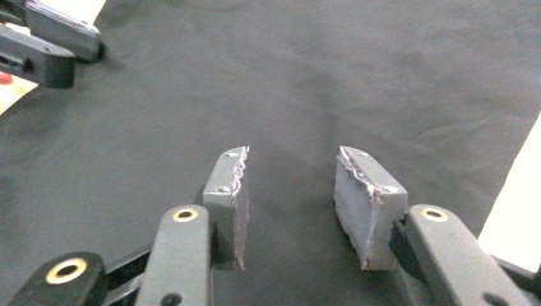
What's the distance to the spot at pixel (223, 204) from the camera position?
2.8 inches
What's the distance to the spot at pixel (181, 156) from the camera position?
6.1 inches
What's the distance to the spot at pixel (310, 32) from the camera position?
6.8 inches
